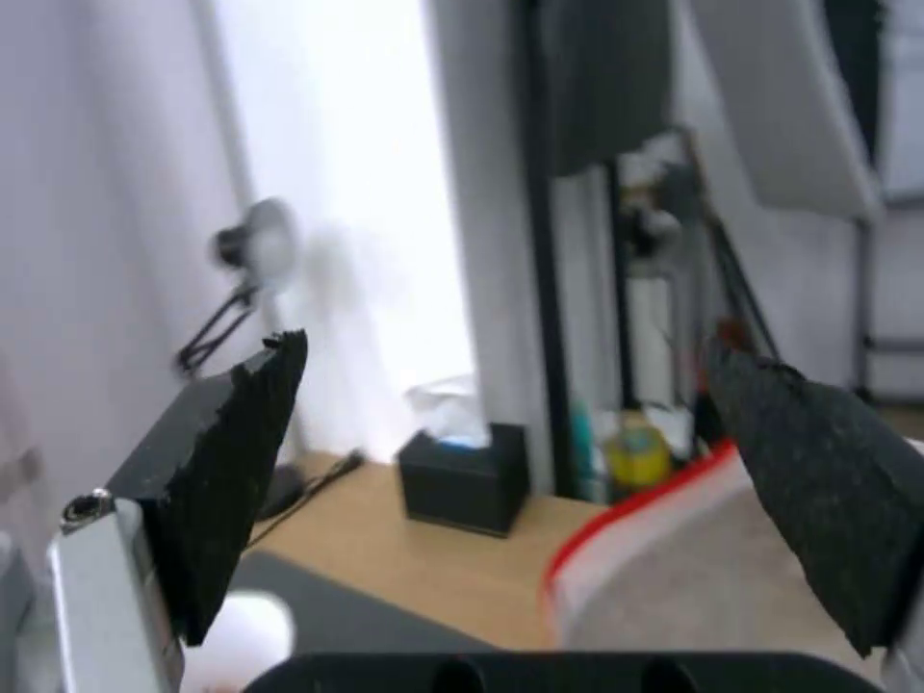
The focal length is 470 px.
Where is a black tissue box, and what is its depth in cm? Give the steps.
Location: (457, 487)
Edge pixels: (403, 489), (528, 476)
Size in the image = √((528 - 403)² + (489 - 476)²) = 126 px
Actual size ≈ 21.6 cm
Distance from the camera = focal length × actual size / size in the image = 470 × 21.6 / 126 = 80.6 cm
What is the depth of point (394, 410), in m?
0.97
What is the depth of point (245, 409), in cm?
9.3
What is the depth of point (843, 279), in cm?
228.5
